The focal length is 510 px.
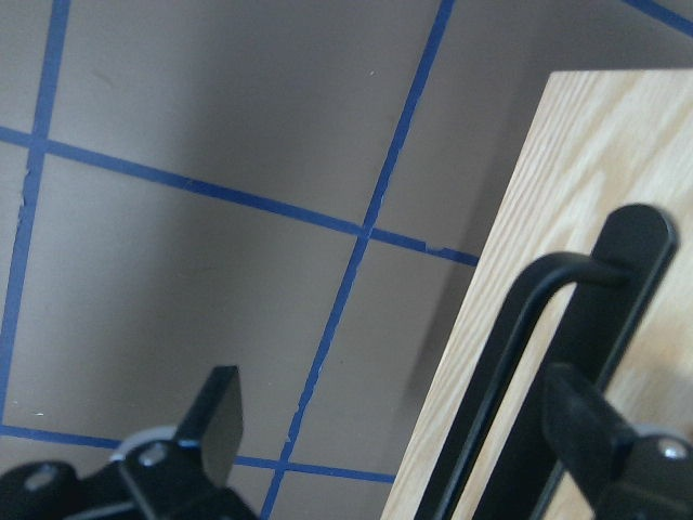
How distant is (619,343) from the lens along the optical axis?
154 mm

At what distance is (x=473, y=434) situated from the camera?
155mm

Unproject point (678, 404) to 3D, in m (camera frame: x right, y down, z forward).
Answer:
(0.094, 0.043, 0.147)

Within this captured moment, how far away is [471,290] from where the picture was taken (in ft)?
0.820

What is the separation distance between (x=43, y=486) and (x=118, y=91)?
314 mm

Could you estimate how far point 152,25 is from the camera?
0.334 meters

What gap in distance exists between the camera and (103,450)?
0.432 metres

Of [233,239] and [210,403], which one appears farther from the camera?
[233,239]

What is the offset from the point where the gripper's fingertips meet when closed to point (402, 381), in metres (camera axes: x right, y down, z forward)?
(0.032, 0.076, 0.310)

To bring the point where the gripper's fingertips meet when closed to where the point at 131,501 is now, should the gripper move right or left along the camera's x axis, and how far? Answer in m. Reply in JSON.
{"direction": "left", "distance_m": 0.051}

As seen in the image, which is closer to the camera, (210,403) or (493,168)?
(210,403)

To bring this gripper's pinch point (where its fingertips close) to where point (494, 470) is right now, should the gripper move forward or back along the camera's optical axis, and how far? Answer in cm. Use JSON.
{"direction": "forward", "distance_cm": 1.9}

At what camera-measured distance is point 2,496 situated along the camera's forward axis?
0.089m

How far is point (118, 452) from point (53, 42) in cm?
31.8

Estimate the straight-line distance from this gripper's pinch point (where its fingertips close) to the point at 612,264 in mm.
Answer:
79

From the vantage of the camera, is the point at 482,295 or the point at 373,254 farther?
the point at 373,254

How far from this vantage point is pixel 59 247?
0.369m

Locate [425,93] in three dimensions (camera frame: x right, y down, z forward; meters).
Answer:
(0.053, -0.125, 0.385)

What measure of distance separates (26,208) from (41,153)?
0.042 metres

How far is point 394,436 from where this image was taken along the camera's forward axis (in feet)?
1.600

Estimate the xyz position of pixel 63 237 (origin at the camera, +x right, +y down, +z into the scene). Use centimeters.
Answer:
(-21.2, -1.5, 36.8)

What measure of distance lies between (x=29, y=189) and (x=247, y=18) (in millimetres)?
192

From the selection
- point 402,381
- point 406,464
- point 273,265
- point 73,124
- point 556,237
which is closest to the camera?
point 556,237

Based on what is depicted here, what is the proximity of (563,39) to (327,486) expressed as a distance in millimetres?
447

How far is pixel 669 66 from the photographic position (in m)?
0.418

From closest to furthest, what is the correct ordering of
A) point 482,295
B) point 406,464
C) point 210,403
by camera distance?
point 210,403, point 482,295, point 406,464
